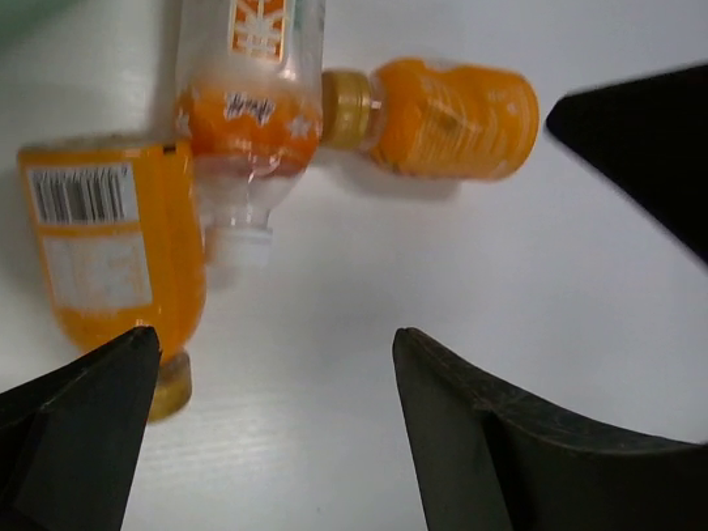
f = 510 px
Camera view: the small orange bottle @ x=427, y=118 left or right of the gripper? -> right
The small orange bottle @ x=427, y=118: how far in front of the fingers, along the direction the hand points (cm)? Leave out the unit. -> 13.7
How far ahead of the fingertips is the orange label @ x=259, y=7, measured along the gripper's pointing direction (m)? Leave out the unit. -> 0.131
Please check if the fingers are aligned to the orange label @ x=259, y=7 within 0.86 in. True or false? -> false
